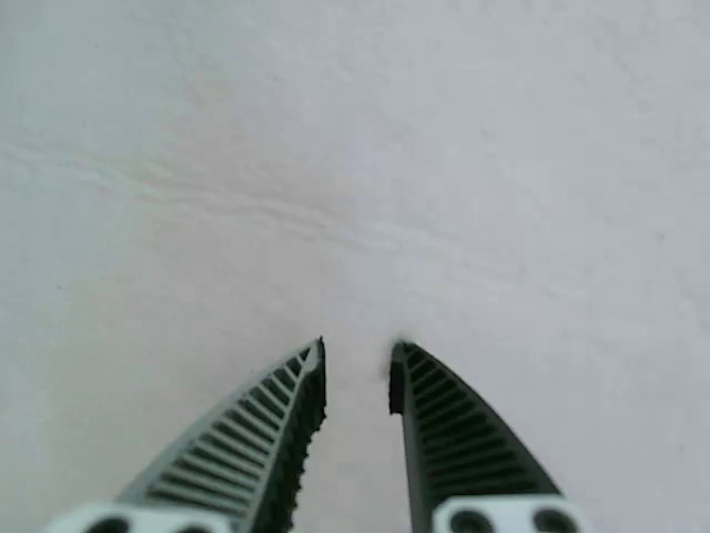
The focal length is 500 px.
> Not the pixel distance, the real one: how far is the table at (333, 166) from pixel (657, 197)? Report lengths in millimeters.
About 107 millimeters.
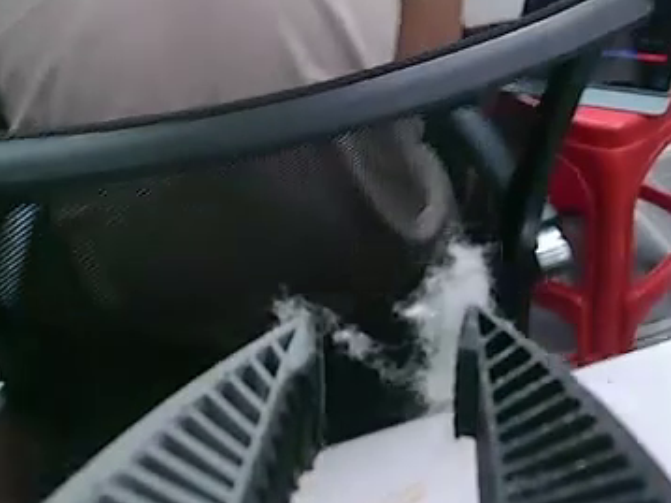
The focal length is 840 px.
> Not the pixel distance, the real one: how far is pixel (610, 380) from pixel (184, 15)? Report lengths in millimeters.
About 384 millimeters.
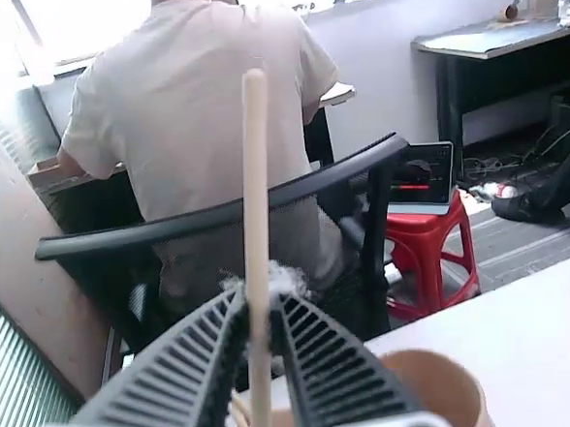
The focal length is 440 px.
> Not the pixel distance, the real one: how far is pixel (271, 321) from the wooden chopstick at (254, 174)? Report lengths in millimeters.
About 44 millimeters.
